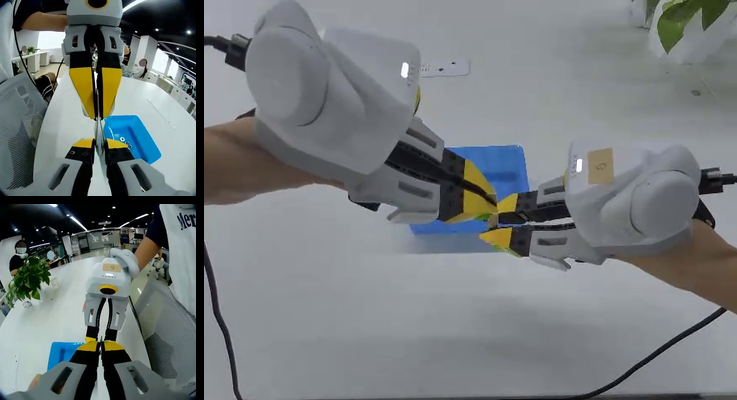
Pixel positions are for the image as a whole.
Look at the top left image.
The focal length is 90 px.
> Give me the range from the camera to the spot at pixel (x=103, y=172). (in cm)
14.4 cm
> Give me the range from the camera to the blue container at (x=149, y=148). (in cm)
18.6 cm
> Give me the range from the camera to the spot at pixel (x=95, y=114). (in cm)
7.5 cm
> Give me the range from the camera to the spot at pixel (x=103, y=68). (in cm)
7.9 cm
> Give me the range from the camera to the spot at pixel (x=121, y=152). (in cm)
7.0 cm
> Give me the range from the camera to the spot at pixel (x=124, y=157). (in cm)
6.0 cm
